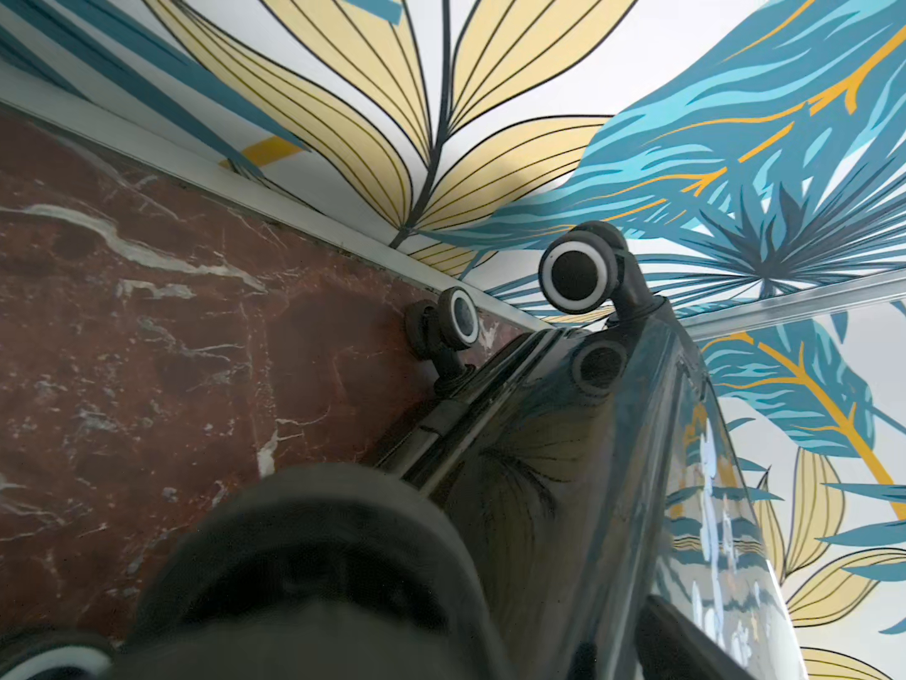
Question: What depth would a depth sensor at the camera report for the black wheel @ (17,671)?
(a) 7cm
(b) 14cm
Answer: (b) 14cm

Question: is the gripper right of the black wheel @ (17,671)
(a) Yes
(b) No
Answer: (a) Yes

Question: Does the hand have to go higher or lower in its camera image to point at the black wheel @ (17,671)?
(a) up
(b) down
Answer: (b) down

